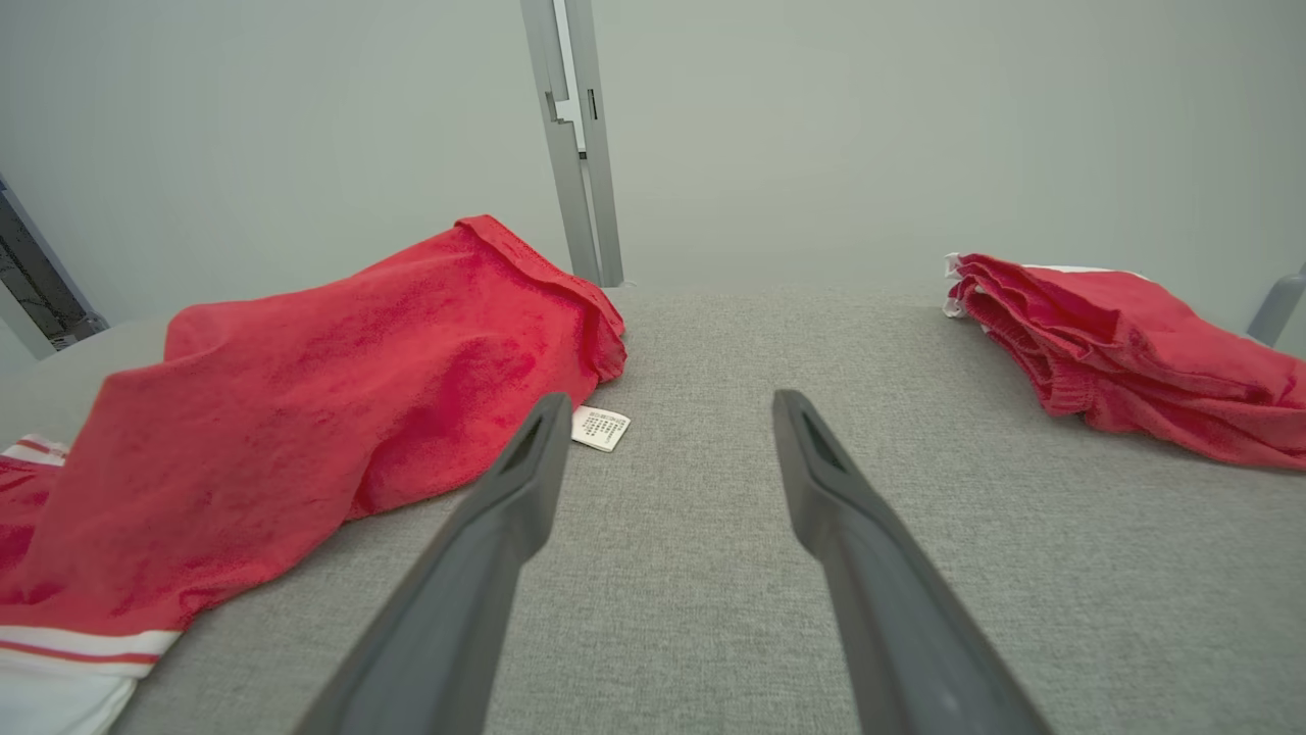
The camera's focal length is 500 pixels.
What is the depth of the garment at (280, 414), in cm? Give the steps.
Physical size ≈ 10.9 cm
Edges: (222, 302), (338, 526)
Size in pixels = sqrt((338 - 222)^2 + (526 - 302)^2) = 252 px
Depth = focal length * physical size / size in pixels = 500 * 10.9 / 252 = 21.6 cm
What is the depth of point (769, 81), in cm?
60.3
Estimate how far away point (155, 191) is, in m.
0.771
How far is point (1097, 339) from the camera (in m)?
0.223
